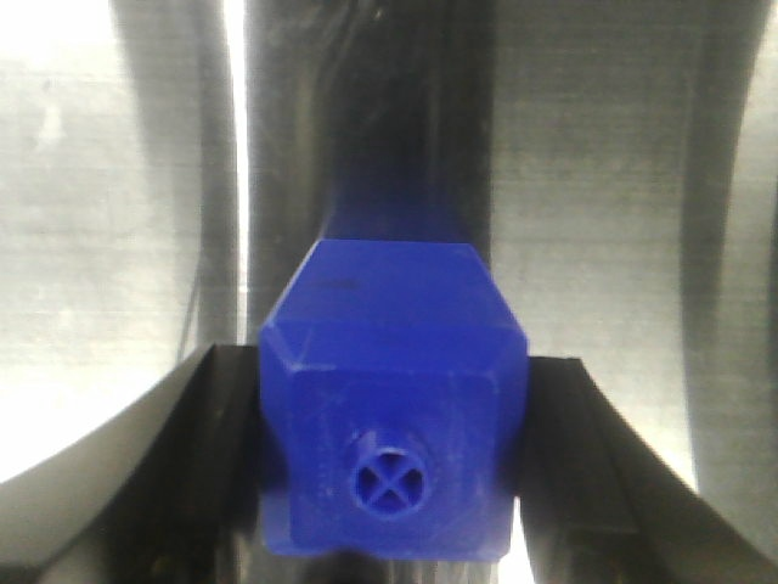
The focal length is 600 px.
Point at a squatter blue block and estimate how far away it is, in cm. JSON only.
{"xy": [395, 361], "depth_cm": 9.1}
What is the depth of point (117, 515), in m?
0.065
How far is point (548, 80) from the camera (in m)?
0.152
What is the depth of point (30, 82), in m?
0.151
